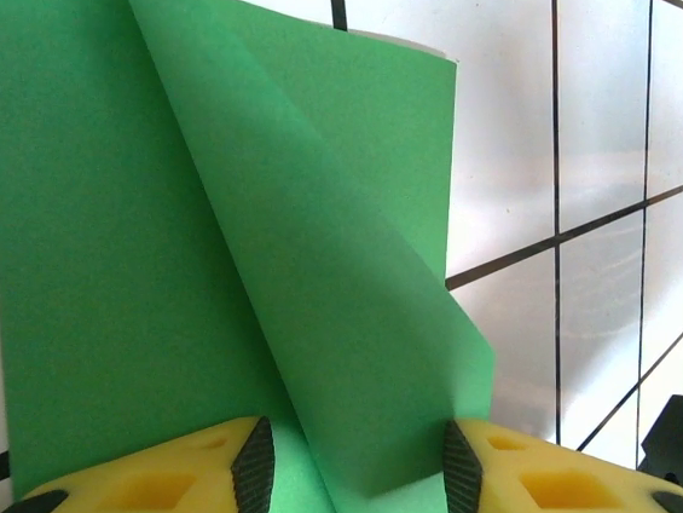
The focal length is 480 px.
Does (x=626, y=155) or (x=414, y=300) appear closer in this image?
(x=414, y=300)

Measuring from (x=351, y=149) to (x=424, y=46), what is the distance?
39 millimetres

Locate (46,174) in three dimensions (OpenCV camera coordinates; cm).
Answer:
(-4.2, -1.2, 6.9)

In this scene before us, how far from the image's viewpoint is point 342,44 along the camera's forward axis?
101 mm

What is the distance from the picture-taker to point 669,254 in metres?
0.279

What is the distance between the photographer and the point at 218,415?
0.296 feet

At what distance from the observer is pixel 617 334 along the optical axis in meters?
0.231

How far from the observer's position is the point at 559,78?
16.9cm

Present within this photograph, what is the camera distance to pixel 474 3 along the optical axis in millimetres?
133

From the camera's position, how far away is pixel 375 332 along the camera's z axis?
0.278 ft

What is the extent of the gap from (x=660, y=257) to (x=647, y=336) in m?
0.046

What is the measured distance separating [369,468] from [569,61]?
15.9 centimetres

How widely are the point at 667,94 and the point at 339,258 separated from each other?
0.850 ft

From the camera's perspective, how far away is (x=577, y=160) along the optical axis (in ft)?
0.604

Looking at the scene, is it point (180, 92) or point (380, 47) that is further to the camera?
point (380, 47)

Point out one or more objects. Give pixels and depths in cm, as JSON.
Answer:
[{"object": "sheet", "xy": [148, 213], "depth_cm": 7.9}]

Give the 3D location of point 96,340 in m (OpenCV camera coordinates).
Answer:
(-0.039, 0.013, 0.076)

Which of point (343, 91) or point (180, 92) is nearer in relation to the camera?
point (180, 92)
